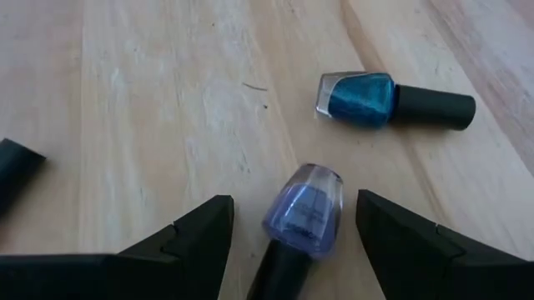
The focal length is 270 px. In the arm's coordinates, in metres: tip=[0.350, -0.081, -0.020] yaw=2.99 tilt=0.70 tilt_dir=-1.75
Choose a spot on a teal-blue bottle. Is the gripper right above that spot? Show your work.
Teal-blue bottle: at (392, 100)
Spot straight below the gripper: (294, 199)
Error right in the image ≈ 0.040 m
Error up in the image ≈ 0.036 m
Image right, in the arm's axes = (cos(yaw), sin(yaw)) = (cos(2.99), sin(2.99)) = (-0.989, 0.151)
Image up, in the arm's axes = (-sin(yaw), cos(yaw)) = (-0.151, -0.989)
Move = error right * image right + error up * image up = 0.040 * (-0.989, 0.151) + 0.036 * (-0.151, -0.989) = (-0.045, -0.030) m
Target = tip + move = (0.350, -0.081) + (-0.045, -0.030) = (0.305, -0.111) m
Distance to move = sqrt((-0.045)^2 + (-0.030)^2) = 0.054 m
Lined up (within 0.02 m)? 0.054 >= 0.02, so no
